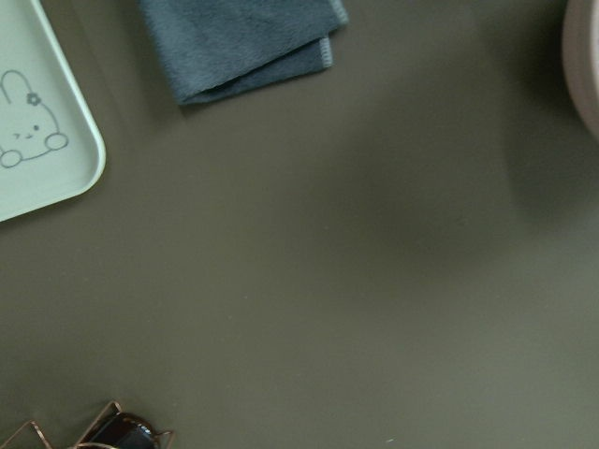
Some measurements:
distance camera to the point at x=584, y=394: 35.6 cm.
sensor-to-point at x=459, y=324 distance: 34.6 cm.
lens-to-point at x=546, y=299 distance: 33.6 cm.
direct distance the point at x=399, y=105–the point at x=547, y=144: 10.8 cm.
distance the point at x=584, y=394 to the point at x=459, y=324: 12.5 cm.
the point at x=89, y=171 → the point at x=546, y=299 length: 36.6 cm.
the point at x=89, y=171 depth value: 33.0 cm.
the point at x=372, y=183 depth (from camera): 32.1 cm.
